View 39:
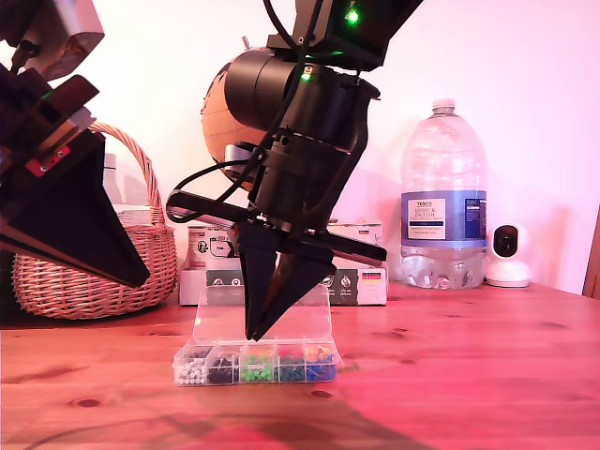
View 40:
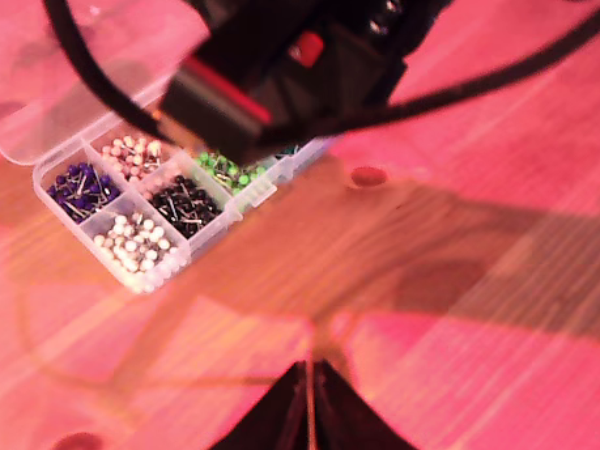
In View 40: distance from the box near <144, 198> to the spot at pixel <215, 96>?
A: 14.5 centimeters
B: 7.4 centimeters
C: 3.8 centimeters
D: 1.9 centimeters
A

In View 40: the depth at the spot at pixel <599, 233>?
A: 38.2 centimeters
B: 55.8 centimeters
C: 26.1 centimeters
C

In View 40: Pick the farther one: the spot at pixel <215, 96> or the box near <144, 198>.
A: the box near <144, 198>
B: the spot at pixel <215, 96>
A

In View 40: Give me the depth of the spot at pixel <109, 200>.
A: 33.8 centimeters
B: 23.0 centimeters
B

